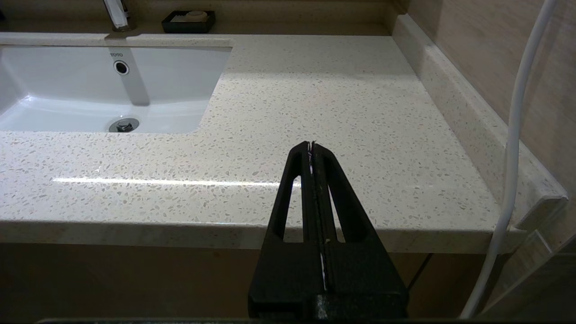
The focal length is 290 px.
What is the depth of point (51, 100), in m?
0.632
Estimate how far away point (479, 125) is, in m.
0.266
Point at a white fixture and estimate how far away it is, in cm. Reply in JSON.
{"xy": [74, 88], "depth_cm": 62.1}
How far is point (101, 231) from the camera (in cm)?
24.4
